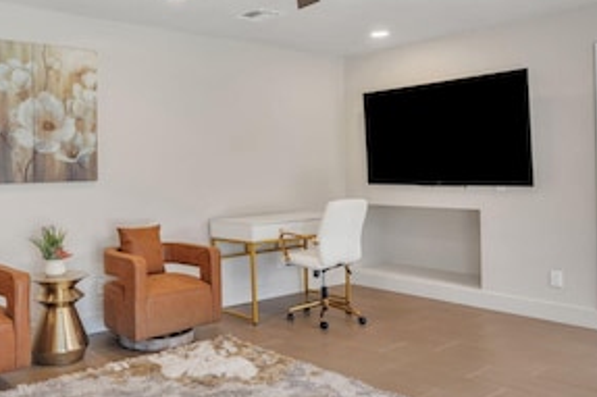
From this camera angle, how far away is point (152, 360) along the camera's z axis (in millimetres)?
3829

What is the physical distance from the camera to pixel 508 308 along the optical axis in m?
5.48

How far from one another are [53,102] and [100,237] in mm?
1136

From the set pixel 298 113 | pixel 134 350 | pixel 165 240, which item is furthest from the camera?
pixel 298 113

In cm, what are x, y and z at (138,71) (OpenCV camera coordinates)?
(-137, -107, 464)

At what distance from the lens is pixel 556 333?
192 inches

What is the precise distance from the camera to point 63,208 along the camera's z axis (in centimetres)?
419

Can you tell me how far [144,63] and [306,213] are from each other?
220 cm

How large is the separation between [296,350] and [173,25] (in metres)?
2.81

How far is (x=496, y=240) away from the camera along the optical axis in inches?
219

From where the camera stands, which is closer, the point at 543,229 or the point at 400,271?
the point at 543,229

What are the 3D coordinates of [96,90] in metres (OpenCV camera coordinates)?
(-1.62, -0.86, 4.34)

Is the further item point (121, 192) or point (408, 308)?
point (408, 308)

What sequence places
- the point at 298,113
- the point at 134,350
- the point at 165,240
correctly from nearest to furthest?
the point at 134,350, the point at 165,240, the point at 298,113

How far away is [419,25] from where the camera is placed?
5.26 m

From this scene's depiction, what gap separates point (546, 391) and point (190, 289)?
2.28 metres

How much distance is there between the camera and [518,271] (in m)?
5.43

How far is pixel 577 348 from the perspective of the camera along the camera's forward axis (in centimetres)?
451

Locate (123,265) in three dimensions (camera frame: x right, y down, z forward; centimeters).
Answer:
(-127, 48, 402)

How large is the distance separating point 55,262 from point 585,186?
13.5 ft

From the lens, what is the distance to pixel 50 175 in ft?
13.4

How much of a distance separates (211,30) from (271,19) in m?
0.59
